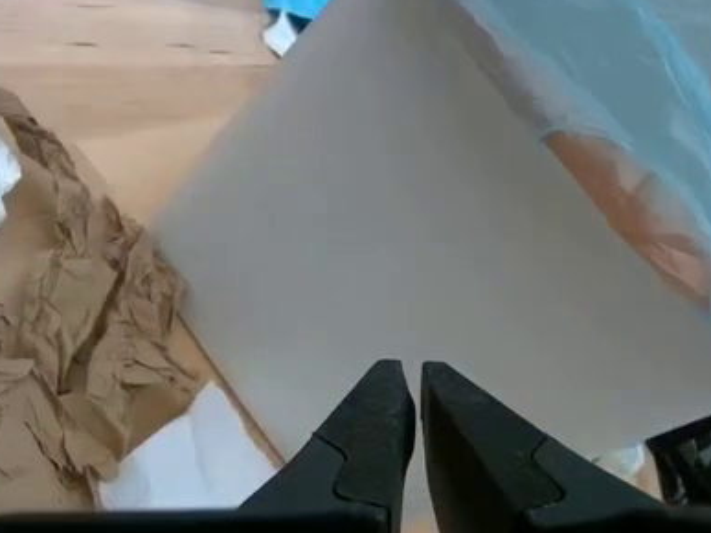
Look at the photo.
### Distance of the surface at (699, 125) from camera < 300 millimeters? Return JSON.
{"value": true}

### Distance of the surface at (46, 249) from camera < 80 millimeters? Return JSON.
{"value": false}

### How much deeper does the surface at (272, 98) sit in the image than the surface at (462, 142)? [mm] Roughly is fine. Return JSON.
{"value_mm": 37}

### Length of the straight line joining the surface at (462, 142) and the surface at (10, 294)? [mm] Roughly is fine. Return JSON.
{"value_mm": 149}

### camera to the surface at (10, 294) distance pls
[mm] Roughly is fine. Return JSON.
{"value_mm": 185}

